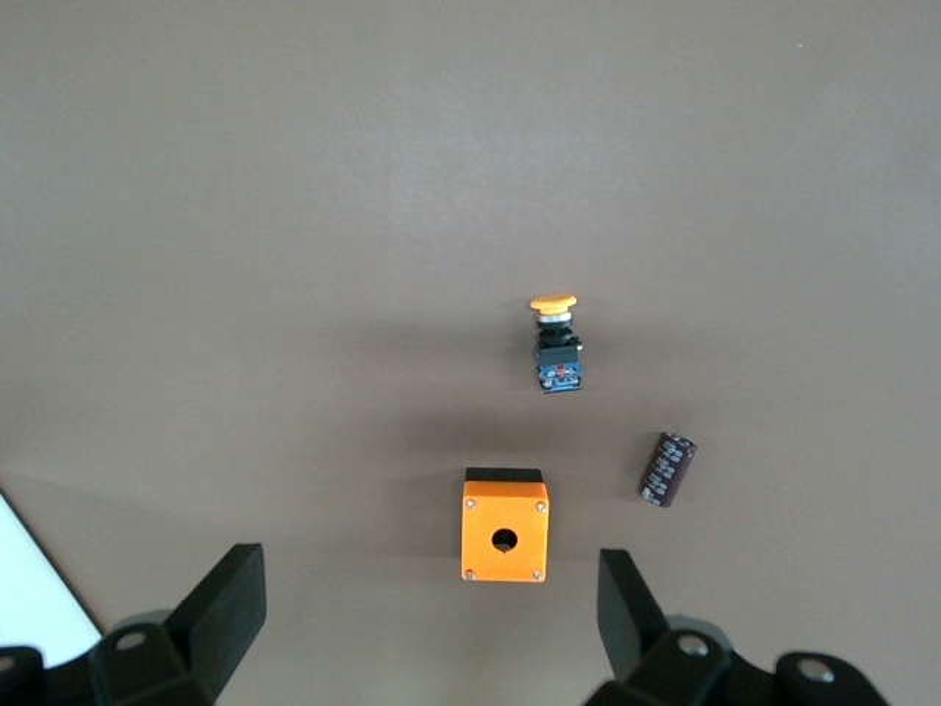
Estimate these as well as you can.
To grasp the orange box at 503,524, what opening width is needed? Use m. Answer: Roughly 0.074 m.
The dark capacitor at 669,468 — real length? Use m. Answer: Roughly 0.065 m.
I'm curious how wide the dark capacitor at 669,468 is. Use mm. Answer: Somewhere near 31 mm.
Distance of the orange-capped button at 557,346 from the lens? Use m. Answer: About 0.480 m from the camera.
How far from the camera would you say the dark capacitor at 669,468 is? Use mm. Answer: It's 503 mm away.
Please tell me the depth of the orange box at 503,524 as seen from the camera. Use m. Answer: That's 0.476 m.
